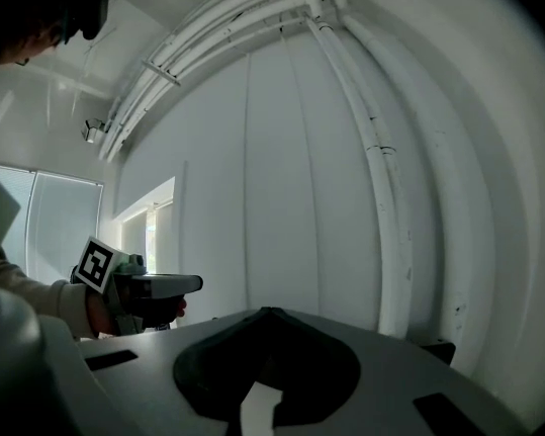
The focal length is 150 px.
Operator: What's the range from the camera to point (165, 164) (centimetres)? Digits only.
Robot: 109.1
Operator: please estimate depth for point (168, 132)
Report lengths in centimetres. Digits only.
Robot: 120.0
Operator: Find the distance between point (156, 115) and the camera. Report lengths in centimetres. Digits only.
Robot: 156.7
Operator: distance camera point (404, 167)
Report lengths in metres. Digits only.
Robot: 0.410
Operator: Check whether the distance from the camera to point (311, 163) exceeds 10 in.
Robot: Yes
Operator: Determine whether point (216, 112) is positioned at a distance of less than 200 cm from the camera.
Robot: Yes
